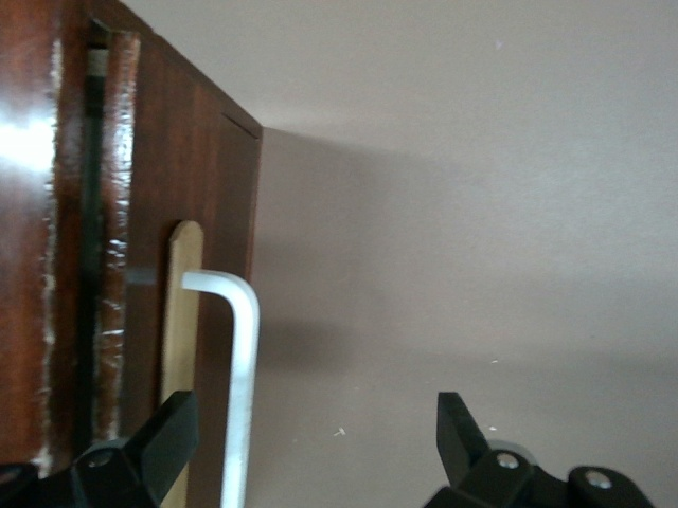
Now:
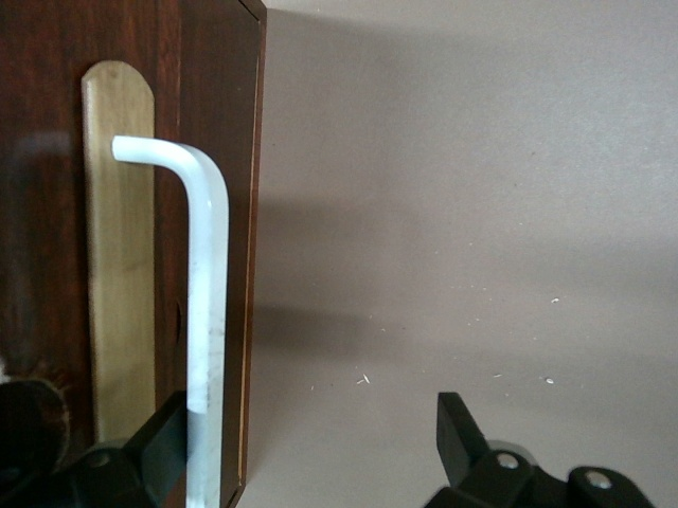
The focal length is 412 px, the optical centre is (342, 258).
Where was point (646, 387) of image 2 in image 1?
[565, 430]
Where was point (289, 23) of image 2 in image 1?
[281, 139]
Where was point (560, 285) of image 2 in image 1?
[497, 349]
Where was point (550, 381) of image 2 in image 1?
[492, 427]
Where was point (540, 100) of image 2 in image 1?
[477, 206]
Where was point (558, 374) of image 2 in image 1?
[499, 421]
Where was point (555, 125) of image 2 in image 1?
[488, 226]
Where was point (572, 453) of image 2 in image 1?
hidden
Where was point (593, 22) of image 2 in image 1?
[512, 153]
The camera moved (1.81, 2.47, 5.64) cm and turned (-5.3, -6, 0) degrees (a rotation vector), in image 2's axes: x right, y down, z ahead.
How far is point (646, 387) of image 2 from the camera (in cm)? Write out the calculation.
In image 1: (565, 430)
Lens distortion: small
With the camera's turn undone = (565, 430) rotated by (5.3, 6, 0) degrees = (615, 396)
Disparity in x = 615 - 646 = -31 px
Pixels from centre = 615 - 342 = 273 px
Depth = (focal length · move right - pixels from centre · move ahead) / disparity = (412 · 1.81 - 273 · 5.64) / (-31) = (745.72 - 1539.72) / (-31) = -794 / (-31) = 25.6 cm
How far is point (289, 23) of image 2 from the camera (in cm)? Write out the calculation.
In image 1: (281, 139)
Lens distortion: small
With the camera's turn undone = (281, 139) rotated by (5.3, 6, 0) degrees = (323, 98)
Disparity in y = 98 - 23 = 75 px
Pixels from centre = 98 - 258 = -160 px
Depth = (focal length · move down - pixels from centre · move ahead) / disparity = (412 · 2.47 - (-160) · 5.64) / 75 = (1017.64 - (-902.4)) / 75 = 1920.04 / 75 = 25.6 cm
